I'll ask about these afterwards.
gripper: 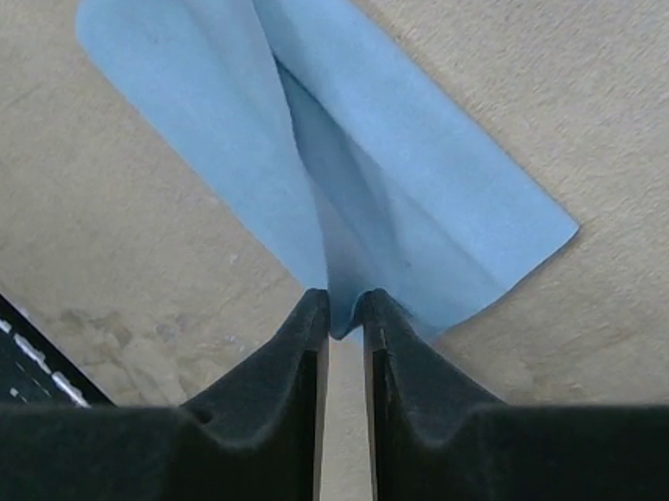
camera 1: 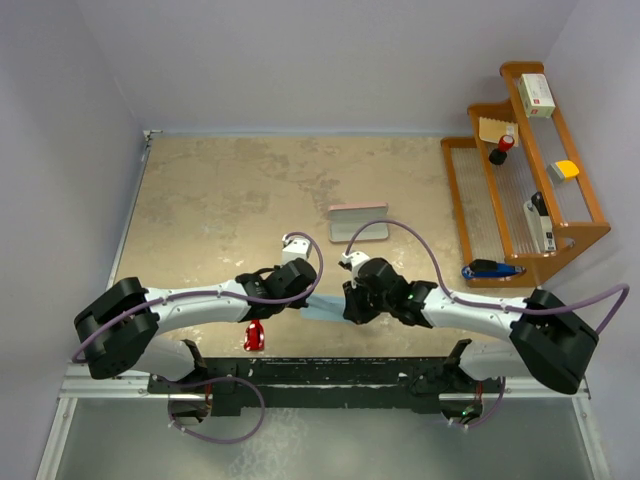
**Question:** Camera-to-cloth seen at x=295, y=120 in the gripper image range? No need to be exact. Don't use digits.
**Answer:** six inches

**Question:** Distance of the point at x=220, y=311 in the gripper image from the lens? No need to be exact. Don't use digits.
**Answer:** seven inches

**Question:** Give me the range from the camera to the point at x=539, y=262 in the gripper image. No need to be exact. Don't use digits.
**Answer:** six inches

